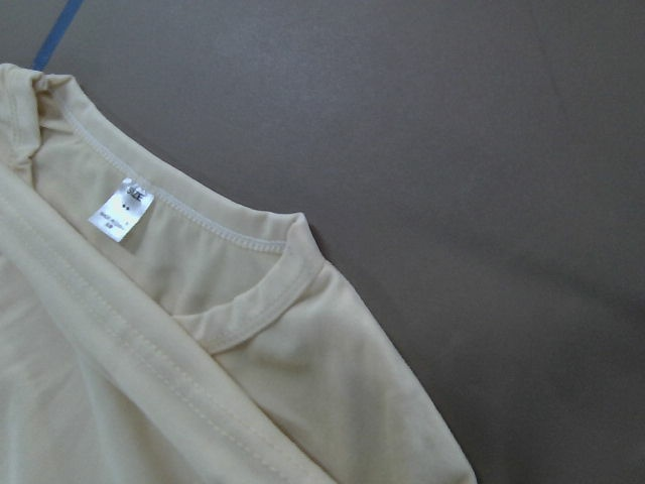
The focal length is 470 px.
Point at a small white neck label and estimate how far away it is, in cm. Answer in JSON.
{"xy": [131, 201], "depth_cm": 21.3}
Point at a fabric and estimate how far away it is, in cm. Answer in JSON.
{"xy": [198, 348], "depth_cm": 18.3}
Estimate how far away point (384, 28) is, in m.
0.187
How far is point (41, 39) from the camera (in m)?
0.253
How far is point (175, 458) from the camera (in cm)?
18.3
